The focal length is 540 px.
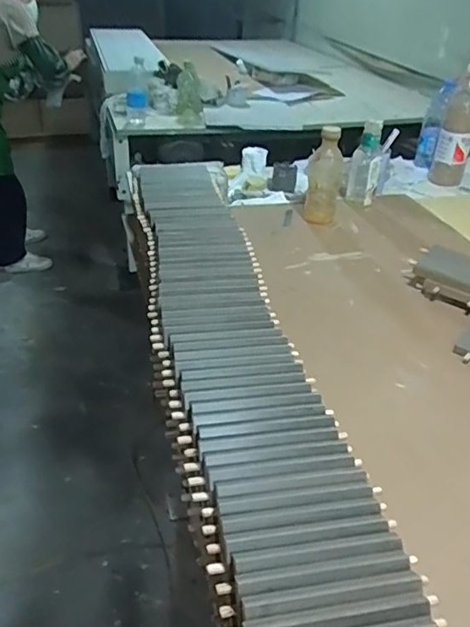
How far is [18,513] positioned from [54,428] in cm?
35.8

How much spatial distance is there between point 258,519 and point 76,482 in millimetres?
1439

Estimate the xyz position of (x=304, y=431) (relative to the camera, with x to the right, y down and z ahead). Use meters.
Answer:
(0.077, 0.131, 0.599)

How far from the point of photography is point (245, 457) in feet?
1.880

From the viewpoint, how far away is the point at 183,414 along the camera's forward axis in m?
0.641

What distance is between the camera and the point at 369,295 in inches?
39.96

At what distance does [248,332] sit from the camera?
29.35 inches

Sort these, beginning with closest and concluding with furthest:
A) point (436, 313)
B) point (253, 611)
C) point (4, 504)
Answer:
point (253, 611) → point (436, 313) → point (4, 504)

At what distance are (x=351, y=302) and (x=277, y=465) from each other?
19.34 inches

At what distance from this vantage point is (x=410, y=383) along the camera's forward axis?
82.9 centimetres

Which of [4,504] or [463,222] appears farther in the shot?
[4,504]

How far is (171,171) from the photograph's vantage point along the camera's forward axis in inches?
49.17

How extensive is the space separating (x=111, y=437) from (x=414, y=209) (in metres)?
1.263

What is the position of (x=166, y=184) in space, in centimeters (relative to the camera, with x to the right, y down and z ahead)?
(-14.8, -27.9, 117.3)

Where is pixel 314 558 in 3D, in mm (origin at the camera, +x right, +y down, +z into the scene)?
(70, 218, 475)

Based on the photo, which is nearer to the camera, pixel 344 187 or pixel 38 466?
pixel 344 187

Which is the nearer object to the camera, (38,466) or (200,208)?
(200,208)

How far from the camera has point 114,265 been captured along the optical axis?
8.823ft

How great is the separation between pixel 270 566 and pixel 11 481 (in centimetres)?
158.6

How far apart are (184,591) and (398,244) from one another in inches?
41.61

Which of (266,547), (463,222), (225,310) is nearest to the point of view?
(266,547)

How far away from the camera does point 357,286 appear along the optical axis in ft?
3.401

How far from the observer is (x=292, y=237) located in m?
1.207
